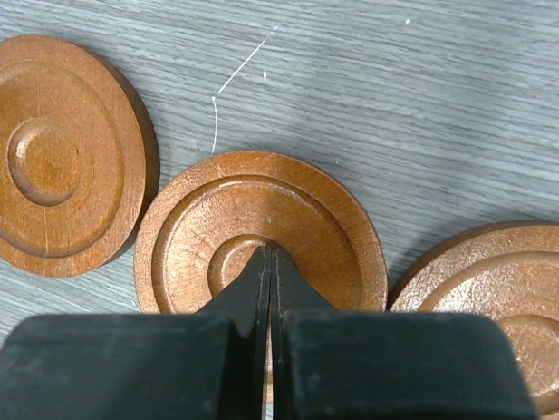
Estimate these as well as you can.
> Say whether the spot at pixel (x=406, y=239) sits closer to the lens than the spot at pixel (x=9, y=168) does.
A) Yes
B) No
A
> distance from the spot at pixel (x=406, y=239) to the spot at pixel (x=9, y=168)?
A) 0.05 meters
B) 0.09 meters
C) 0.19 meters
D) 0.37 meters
C
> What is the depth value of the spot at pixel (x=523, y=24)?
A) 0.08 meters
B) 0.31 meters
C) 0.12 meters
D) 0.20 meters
C
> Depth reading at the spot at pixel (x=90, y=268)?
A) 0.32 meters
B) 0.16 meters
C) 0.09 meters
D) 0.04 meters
B
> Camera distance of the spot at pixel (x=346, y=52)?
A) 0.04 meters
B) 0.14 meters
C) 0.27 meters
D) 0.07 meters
B
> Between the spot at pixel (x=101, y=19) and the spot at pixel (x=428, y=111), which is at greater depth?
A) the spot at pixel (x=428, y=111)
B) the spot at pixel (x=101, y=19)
B
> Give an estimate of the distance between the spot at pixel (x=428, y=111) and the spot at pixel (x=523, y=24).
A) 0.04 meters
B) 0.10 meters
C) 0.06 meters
A
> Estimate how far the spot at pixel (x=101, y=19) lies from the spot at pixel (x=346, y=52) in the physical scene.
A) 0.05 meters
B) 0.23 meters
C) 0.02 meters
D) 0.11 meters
D
